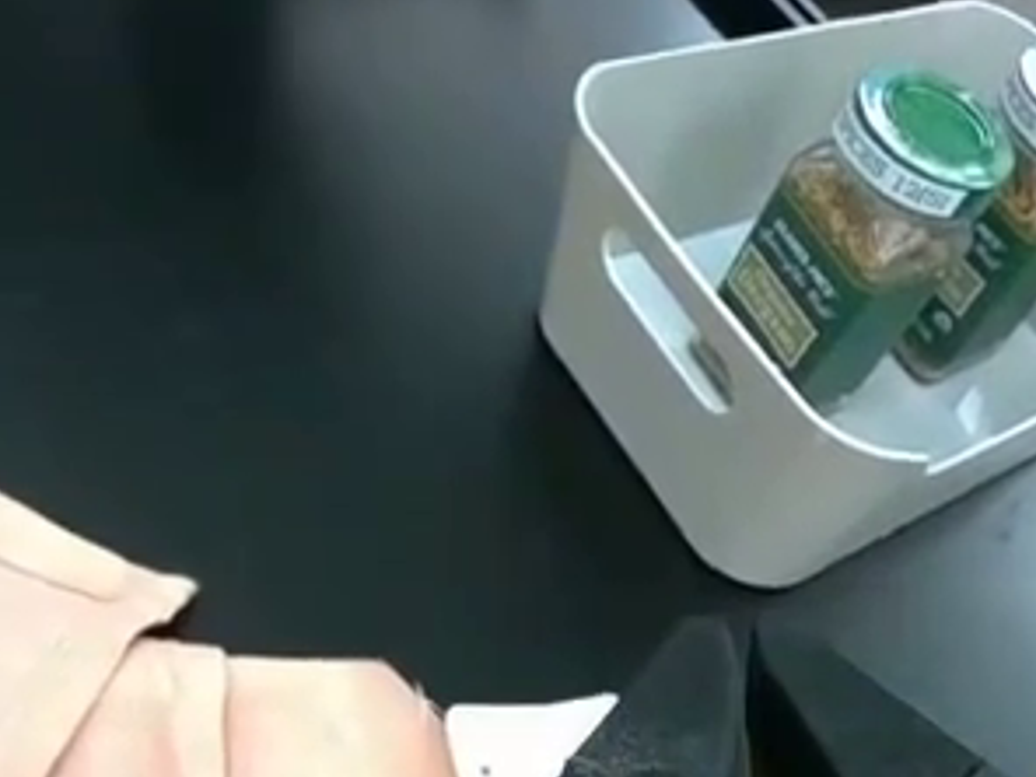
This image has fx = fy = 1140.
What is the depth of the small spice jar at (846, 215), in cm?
30.8
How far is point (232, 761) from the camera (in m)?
0.250
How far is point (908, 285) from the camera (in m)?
0.308
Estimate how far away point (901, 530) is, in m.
0.357
